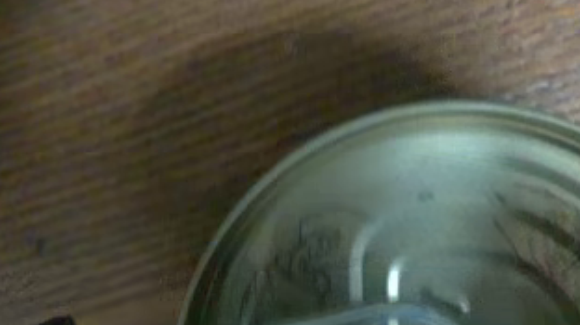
Between the spot at (567, 184) and the spot at (28, 301), which is nearer the lens? Reply in plain English.
Answer:
Comparing how far the spot at (28, 301) and the spot at (567, 184) are from the camera, the nearer is the spot at (567, 184).
Quick one: depth of the spot at (294, 54)? (Unit: cm) Reply in plain English.
Answer:
The camera sees the spot at (294, 54) at a depth of 11.5cm.
Could you tell me how far apart the spot at (246, 82) and the spot at (567, 184) really are? (Unit: cm) Reply in plain English.
Answer:
A string stretched from the spot at (246, 82) to the spot at (567, 184) would measure 6.4cm.
How far is the spot at (450, 88) to the spot at (177, 288)? (Unit: cm) Reply in plain English.
Answer:
The segment joining the spot at (450, 88) and the spot at (177, 288) has a length of 6.5cm.
